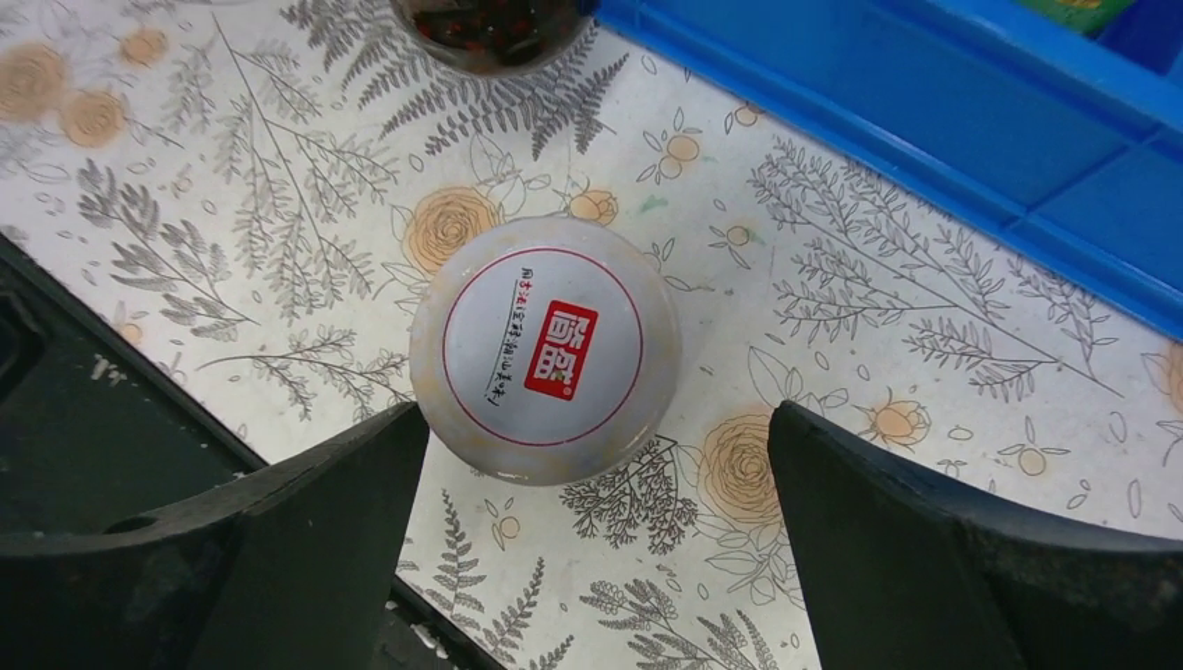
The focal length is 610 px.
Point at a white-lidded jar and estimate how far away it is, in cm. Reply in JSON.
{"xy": [544, 331], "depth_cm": 13.3}
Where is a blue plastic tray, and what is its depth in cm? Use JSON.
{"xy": [1016, 117], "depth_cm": 17.9}
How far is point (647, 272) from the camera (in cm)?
13.6
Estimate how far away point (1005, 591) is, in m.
0.06
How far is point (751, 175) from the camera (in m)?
0.24
